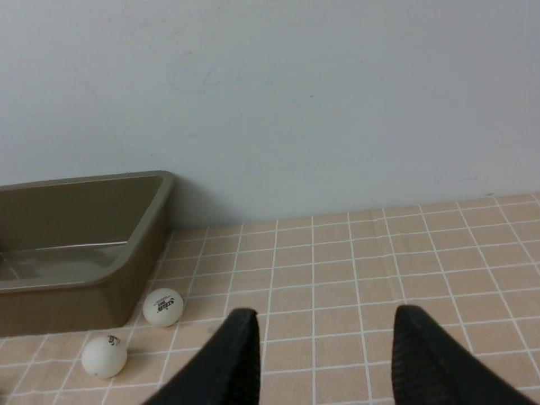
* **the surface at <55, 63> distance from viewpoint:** 23.9 inches
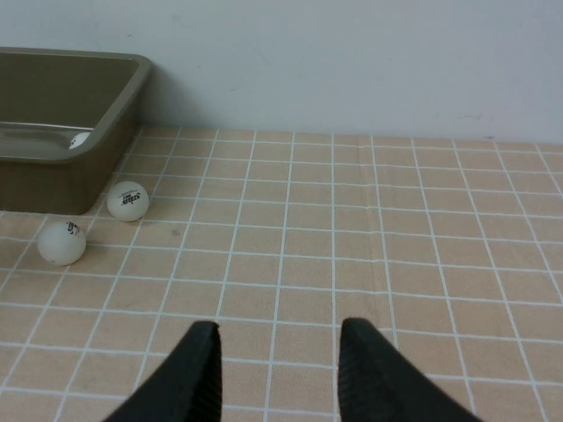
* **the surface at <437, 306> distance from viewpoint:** 17.6 inches
